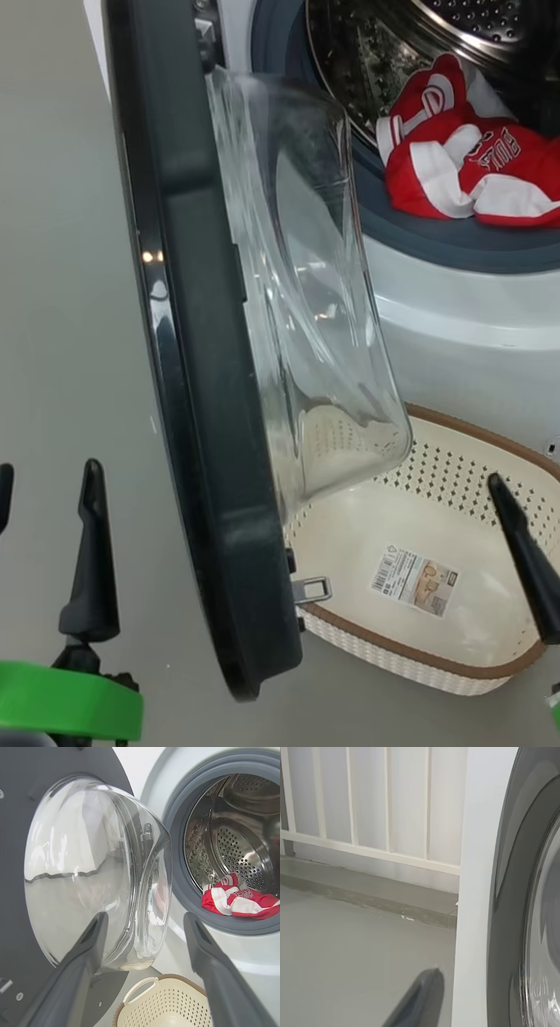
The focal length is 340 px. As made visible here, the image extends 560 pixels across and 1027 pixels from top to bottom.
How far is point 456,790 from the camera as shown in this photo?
4.576 ft

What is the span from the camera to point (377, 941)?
4.390 feet

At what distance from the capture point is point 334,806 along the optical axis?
66.22 inches

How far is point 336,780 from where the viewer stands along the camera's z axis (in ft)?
5.391

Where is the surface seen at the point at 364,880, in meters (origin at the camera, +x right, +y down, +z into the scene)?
(-0.233, -0.022, 1.677)

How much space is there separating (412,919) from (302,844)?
66.9 cm

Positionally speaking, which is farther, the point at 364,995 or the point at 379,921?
the point at 379,921

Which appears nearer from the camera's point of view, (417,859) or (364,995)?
(364,995)

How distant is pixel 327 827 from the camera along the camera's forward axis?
1731mm

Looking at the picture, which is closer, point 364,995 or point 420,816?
point 364,995

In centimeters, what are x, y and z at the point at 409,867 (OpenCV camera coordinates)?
(-3.8, -8.1, 161.8)

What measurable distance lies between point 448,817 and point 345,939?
61.3 cm

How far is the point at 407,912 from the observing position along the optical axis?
4.863 feet

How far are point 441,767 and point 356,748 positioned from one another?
0.370 metres

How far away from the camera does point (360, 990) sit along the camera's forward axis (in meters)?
1.051

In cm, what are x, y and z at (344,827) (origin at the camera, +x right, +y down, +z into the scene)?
(-30.9, -24.8, 168.8)

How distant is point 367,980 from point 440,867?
1.954 feet

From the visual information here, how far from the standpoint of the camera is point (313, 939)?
1377 millimetres

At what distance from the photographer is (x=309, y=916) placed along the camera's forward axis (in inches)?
61.96

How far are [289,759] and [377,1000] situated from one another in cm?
118.5

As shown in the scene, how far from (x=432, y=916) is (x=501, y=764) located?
1015mm
